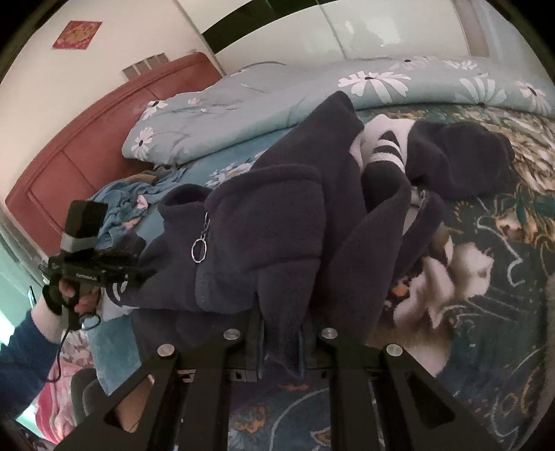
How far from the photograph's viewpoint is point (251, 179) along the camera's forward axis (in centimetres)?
10.2

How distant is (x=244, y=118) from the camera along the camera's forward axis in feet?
1.935

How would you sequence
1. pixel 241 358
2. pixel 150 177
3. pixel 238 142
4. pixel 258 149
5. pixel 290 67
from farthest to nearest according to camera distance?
1. pixel 290 67
2. pixel 150 177
3. pixel 238 142
4. pixel 258 149
5. pixel 241 358

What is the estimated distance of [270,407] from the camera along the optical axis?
0.121m

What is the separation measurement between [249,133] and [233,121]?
12.1 centimetres

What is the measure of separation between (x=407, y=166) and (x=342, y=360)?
17.8cm

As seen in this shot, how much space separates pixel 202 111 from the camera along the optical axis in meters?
0.827

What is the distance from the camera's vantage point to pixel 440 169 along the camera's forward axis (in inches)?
5.93

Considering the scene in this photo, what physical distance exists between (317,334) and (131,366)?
282mm

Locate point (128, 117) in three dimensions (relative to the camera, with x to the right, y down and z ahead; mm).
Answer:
(-822, -673, 832)

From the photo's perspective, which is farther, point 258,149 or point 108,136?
point 108,136

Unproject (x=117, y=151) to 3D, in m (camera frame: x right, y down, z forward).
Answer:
(-0.824, -0.453, 0.813)

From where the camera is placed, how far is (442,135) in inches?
6.20

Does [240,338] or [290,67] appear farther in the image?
[290,67]

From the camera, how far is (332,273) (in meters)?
0.103

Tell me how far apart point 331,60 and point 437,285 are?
172.0 cm

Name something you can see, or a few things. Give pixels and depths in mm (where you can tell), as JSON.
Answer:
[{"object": "dark patterned blanket", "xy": [502, 277]}, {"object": "dark fleece zip jacket", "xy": [271, 222], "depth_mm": 101}, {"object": "red headboard", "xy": [76, 146]}, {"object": "pale blue duvet", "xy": [277, 93]}, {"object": "zipper ring", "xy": [199, 250]}]

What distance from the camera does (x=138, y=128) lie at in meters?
0.779
